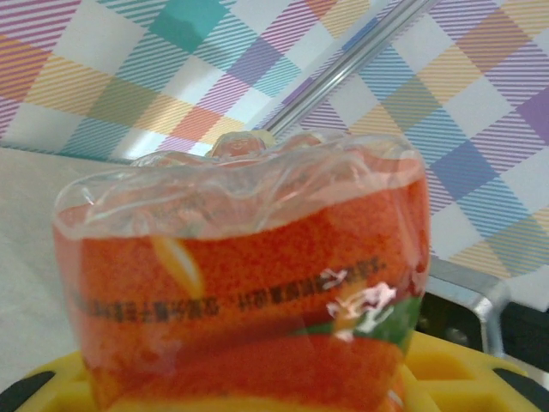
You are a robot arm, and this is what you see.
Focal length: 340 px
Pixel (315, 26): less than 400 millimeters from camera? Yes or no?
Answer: no
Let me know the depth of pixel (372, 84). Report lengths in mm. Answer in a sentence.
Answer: Measured from the camera, pixel (372, 84) is 749 millimeters away.
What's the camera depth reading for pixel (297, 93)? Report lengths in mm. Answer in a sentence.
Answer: Pixel (297, 93) is at a depth of 798 millimeters.
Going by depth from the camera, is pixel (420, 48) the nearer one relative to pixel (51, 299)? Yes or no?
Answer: no
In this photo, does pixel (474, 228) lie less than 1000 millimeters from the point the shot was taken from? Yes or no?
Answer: yes
